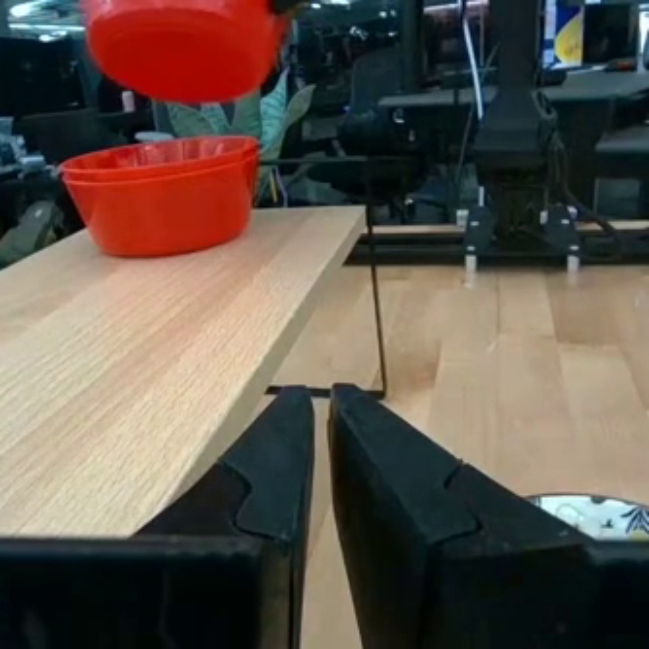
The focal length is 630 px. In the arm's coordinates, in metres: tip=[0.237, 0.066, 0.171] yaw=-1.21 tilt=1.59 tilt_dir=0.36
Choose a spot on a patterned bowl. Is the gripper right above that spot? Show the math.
Patterned bowl: pixel (611, 519)
Going straight down, the gripper lands at: (335, 615)
Gap right in the picture ≈ 0.128 m
Gap up in the picture ≈ 0.130 m
Picture right, in the arm's axes = (cos(yaw), sin(yaw)) = (cos(-1.21), sin(-1.21)) = (0.353, -0.936)
Picture up, in the arm's axes = (-sin(yaw), cos(yaw)) = (0.936, 0.353)
Move = gap right * picture right + gap up * picture up = 0.128 * (0.353, -0.936) + 0.130 * (0.936, 0.353) = (0.167, -0.074) m
Target = tip + move = (0.237, 0.066) + (0.167, -0.074) = (0.404, -0.008) m
Distance to move = sqrt(0.167^2 + (-0.074)^2) = 0.183 m
Lined up (within 0.02 m)? 0.183 >= 0.02, so no
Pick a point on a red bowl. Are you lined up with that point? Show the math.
Red bowl: pixel (166, 214)
Going straight down, the gripper lands at: (335, 615)
Gap right in the picture ≈ -0.068 m
Gap up in the picture ≈ 0.254 m
Picture right, in the arm's axes = (cos(yaw), sin(yaw)) = (cos(-1.21), sin(-1.21)) = (0.353, -0.936)
Picture up, in the arm's axes = (-sin(yaw), cos(yaw)) = (0.936, 0.353)
Move = gap right * picture right + gap up * picture up = -0.068 * (0.353, -0.936) + 0.254 * (0.936, 0.353) = (0.214, 0.153) m
Target = tip + move = (0.237, 0.066) + (0.214, 0.153) = (0.451, 0.219) m
Distance to move = sqrt(0.214^2 + 0.153^2) = 0.263 m
Lined up (within 0.02 m)? 0.263 >= 0.02, so no
